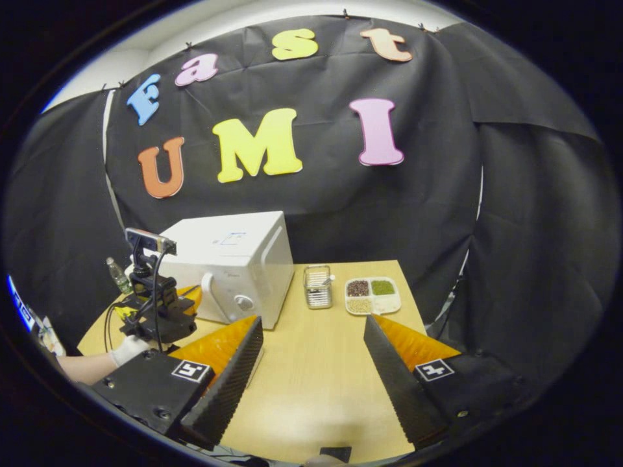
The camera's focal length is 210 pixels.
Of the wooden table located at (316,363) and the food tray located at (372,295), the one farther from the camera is the food tray.
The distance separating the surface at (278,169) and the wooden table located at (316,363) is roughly 76.2 cm.
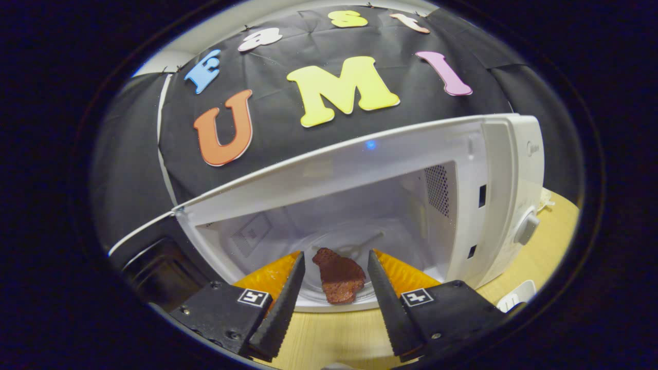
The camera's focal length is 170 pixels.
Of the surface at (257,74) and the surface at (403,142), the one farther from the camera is the surface at (257,74).
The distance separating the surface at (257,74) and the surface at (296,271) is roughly 78.2 cm.
